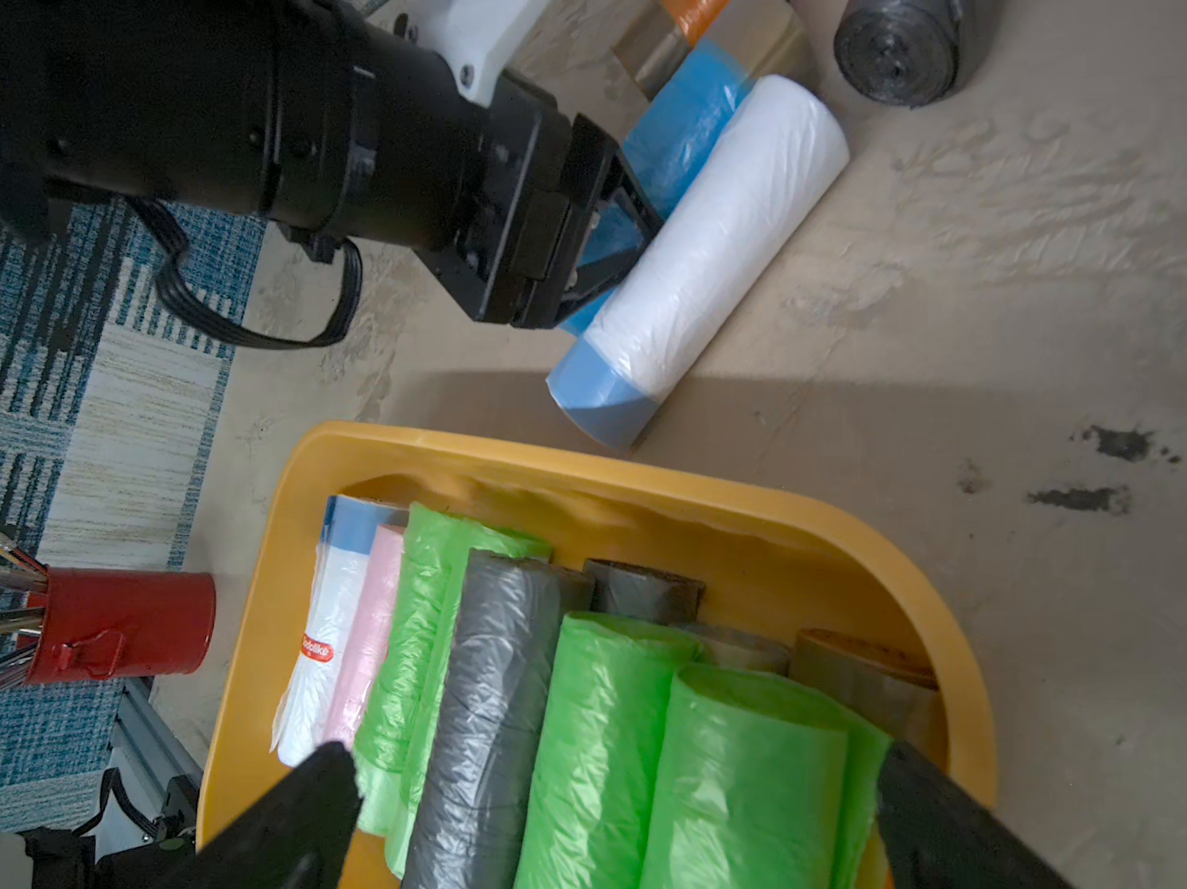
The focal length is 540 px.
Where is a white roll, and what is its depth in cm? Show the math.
Position in the image: (780, 156)
Edge pixels: (677, 207), (763, 269)
Size in pixels = sqrt((763 - 677)^2 + (269 - 207)^2) = 106 px
Physical size: about 4.3 cm
Depth = focal length * physical size / size in pixels = 540 * 4.3 / 106 = 21.9 cm
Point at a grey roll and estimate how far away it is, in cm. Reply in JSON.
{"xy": [521, 593], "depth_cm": 17.6}
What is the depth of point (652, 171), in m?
0.236
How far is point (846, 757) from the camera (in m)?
0.124
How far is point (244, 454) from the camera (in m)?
0.549
